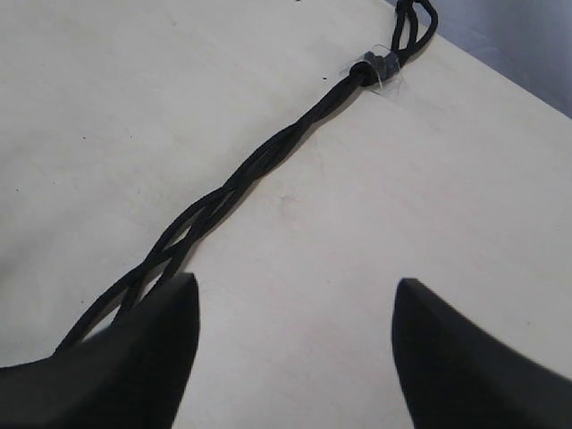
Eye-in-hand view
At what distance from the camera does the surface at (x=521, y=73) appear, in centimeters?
Roughly 57.3 cm from the viewpoint.
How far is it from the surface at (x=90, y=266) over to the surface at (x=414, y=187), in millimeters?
It's about 240 mm.
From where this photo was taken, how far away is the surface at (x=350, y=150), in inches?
Depth: 14.1 in.
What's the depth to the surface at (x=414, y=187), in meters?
I'd estimate 0.349 m.
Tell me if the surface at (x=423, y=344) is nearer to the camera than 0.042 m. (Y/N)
N
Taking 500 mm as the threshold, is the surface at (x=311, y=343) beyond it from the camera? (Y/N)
N
